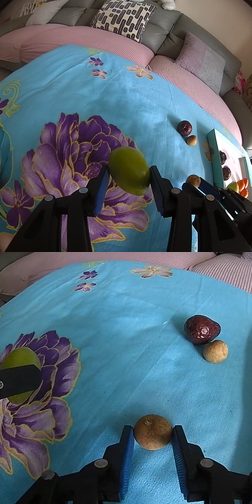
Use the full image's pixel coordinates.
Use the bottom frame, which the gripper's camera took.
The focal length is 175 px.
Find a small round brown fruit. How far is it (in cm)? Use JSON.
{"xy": [153, 438], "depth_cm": 10.9}
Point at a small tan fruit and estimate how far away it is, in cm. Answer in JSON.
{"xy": [215, 351], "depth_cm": 15.8}
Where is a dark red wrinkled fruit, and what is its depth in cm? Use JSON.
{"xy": [202, 330], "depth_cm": 16.7}
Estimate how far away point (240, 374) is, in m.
0.16
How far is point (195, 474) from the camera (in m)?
0.07
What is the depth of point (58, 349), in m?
0.18
